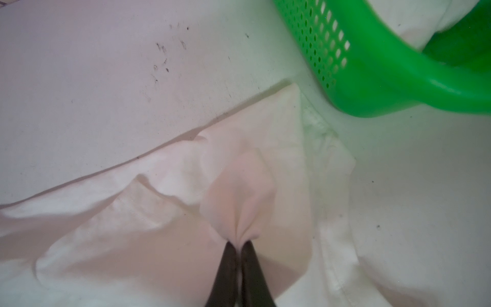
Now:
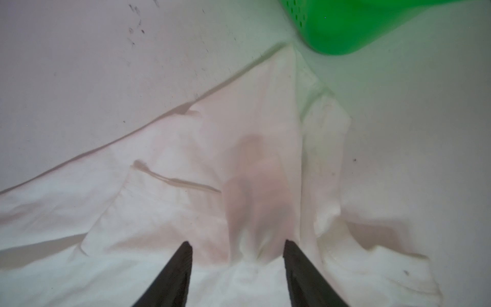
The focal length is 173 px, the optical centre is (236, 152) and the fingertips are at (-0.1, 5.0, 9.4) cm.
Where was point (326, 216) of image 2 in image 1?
[344, 263]
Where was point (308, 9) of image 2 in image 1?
[338, 77]
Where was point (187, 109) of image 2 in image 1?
[195, 135]
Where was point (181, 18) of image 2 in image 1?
[207, 61]
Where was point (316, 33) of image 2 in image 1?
[340, 95]
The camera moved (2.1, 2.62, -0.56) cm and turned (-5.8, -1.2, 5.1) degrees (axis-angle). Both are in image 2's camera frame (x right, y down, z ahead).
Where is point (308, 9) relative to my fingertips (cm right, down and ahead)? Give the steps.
Same point in image 1: (338, 77)
Lens distortion: small, but non-square pixels can throw off triangulation
Estimated depth ~ 12.4 cm
Right of the camera ~ 5.1 cm
Down from the camera ~ -9.6 cm
Offset = (right, down, depth) - fingertips = (5.1, -9.6, 12.4) - (-0.1, 5.0, 9.4) = (5.2, -14.6, 3.0) cm
Between the fingers? no
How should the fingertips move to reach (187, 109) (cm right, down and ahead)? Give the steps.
Same point in image 1: (195, 135)
Lens distortion: small, but non-square pixels can throw off triangulation
Estimated depth ~ 17.5 cm
Right of the camera ~ -5.0 cm
Down from the camera ~ -4.1 cm
Offset = (right, down, depth) - fingertips = (-5.0, -4.1, 17.5) - (-0.1, 5.0, 9.4) = (-4.9, -9.1, 8.1) cm
Between the fingers? no
